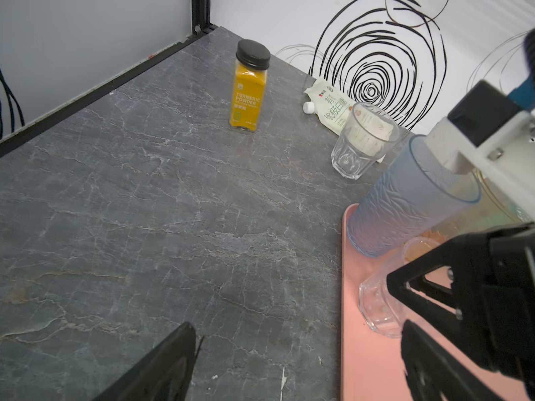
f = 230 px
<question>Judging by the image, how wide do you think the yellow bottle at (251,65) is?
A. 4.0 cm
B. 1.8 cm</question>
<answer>A</answer>
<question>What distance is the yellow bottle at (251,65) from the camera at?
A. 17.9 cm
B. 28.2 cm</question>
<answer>B</answer>
